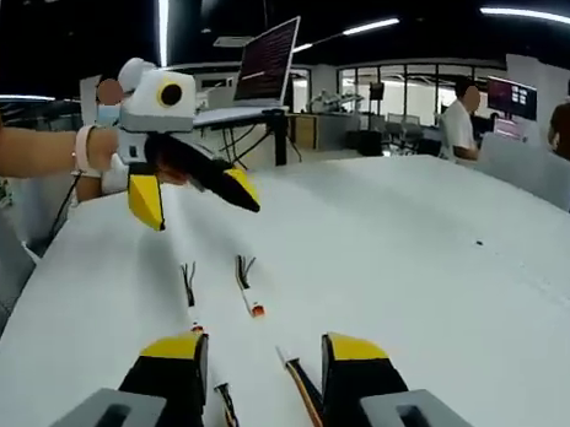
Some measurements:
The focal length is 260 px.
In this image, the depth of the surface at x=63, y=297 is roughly 19.5 cm.
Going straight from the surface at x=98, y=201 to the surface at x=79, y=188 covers 23.7 cm.
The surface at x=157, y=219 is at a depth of 18.6 cm.
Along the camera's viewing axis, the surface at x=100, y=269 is 24.9 cm out.
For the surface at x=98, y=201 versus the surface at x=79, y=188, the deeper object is the surface at x=79, y=188.
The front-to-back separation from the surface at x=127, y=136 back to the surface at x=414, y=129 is 448.9 cm.
